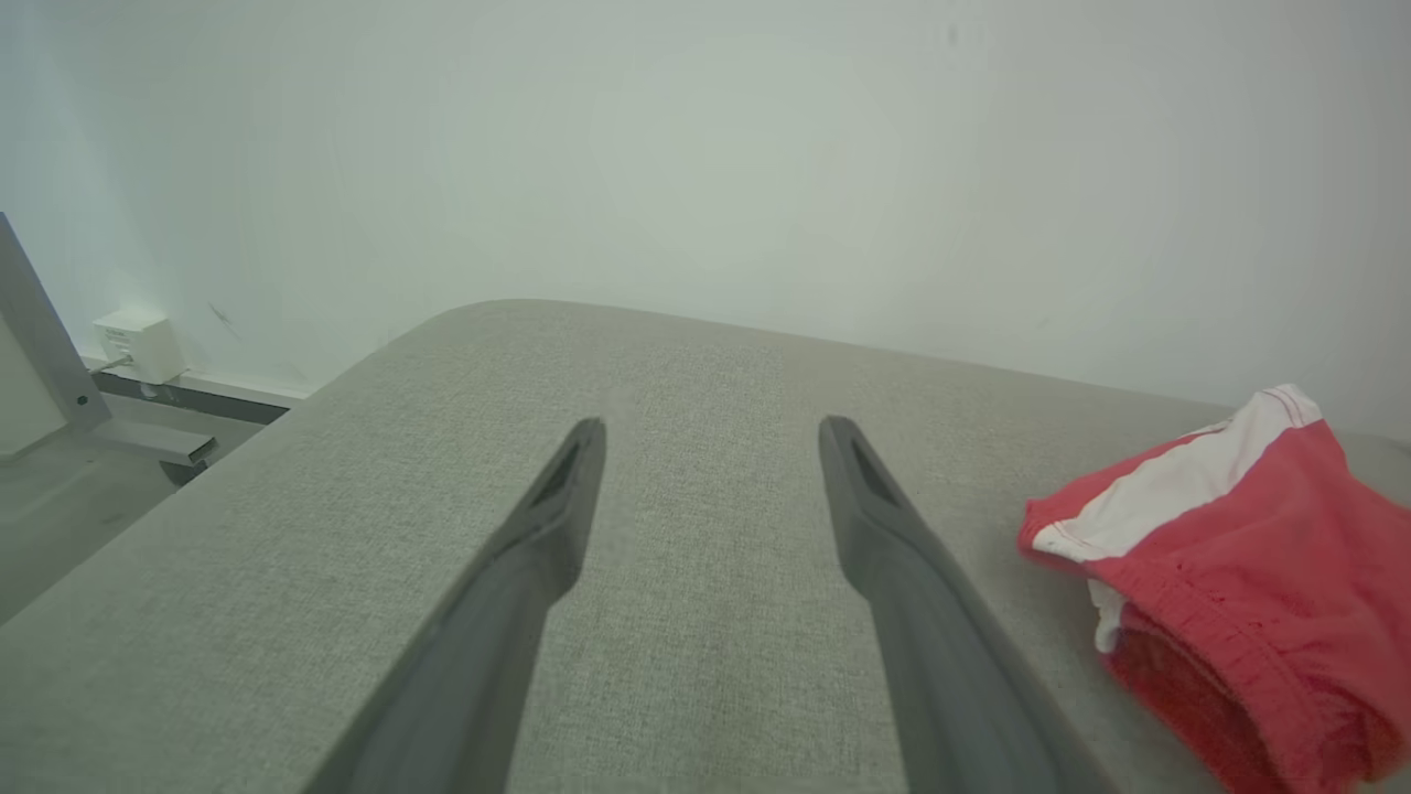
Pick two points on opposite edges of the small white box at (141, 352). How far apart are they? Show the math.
Real size ≈ 11.0 cm
Edge pixels: (127, 310), (152, 382)
Size in pixels = √((152 - 127)² + (382 - 310)²) = 76 px
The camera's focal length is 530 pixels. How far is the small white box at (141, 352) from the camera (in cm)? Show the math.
Distance from the camera = focal length × real size / size in pixels = 530 × 11.0 / 76 = 76.7 cm
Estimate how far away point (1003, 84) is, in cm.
47.4
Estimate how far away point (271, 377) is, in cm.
75.8
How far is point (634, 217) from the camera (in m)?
0.578
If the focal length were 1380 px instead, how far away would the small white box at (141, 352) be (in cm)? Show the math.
Distance from the camera = focal length × real size / size in pixels = 1380 × 11.0 / 76 = 199.7 cm
